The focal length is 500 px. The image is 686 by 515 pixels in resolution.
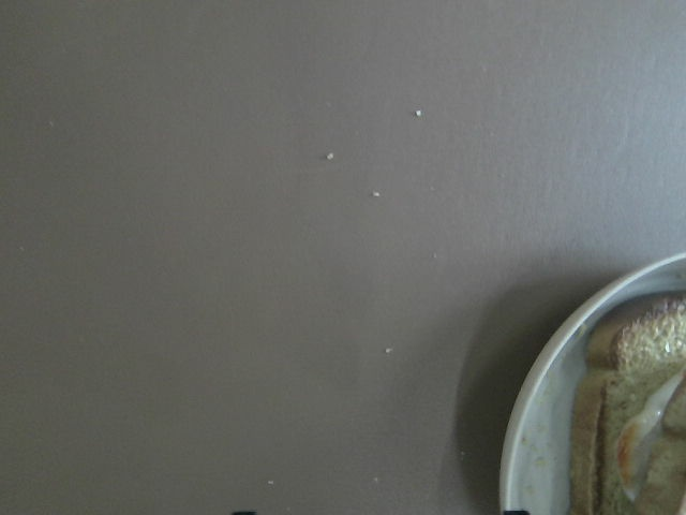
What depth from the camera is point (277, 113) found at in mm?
191

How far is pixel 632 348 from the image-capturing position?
0.207m

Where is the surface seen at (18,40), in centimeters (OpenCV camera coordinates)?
(-11.2, -7.6, 17.1)

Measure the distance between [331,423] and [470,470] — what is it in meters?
0.067

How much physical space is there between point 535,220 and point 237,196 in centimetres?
12.7

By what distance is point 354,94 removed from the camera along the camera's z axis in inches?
7.76

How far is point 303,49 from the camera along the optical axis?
0.630 ft

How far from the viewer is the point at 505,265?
0.709 ft

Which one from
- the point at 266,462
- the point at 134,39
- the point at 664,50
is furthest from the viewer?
the point at 664,50

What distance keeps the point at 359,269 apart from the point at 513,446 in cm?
10.1

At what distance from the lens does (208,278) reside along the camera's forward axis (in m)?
0.191

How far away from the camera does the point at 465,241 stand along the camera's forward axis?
0.694ft

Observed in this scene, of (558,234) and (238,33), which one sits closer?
(238,33)

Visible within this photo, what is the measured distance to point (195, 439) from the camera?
0.637ft

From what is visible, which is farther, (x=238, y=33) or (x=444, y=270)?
(x=444, y=270)

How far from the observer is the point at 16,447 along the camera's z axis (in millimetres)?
181

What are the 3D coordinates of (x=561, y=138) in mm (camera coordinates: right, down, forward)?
(95, -53, 217)

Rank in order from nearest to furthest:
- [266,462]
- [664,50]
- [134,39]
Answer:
[134,39], [266,462], [664,50]

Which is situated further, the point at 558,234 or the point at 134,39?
the point at 558,234

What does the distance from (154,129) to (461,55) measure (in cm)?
12.5

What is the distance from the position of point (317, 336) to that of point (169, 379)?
5.9 centimetres

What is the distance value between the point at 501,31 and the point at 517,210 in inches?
2.96

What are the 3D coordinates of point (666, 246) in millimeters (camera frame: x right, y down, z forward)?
(151, -7, 233)
